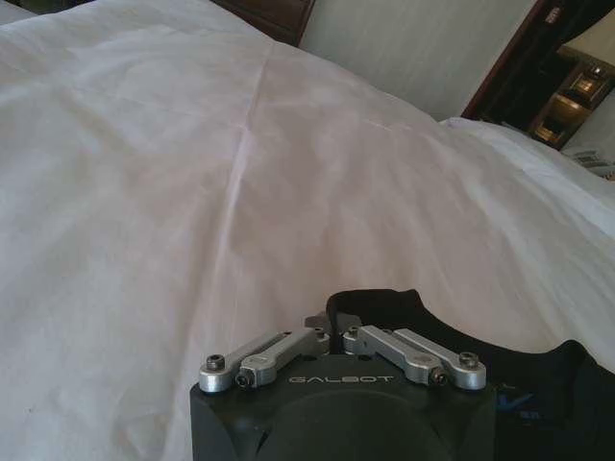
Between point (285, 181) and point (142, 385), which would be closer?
point (142, 385)

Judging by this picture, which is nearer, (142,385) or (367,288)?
(142,385)

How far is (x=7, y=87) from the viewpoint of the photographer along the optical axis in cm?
31.9

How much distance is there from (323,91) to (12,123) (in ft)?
1.787

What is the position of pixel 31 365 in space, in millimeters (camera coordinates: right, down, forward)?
(-113, 52, 152)

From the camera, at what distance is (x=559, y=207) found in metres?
0.831

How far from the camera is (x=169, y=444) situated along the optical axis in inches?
5.76

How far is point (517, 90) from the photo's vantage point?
3020 mm

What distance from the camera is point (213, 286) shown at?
218mm

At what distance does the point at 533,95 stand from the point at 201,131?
11.056 feet

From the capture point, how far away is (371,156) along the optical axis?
0.550m

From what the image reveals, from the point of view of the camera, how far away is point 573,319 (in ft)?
1.357

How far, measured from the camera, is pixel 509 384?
28.8 cm

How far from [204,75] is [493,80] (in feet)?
10.357

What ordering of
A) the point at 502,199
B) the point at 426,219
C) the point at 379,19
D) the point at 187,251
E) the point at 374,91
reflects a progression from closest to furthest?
the point at 187,251, the point at 426,219, the point at 502,199, the point at 374,91, the point at 379,19

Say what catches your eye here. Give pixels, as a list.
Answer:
- shirt (383,307)

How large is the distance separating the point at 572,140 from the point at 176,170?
8.145 feet

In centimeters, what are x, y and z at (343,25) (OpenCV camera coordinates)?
(25.0, -157.2, 280.6)
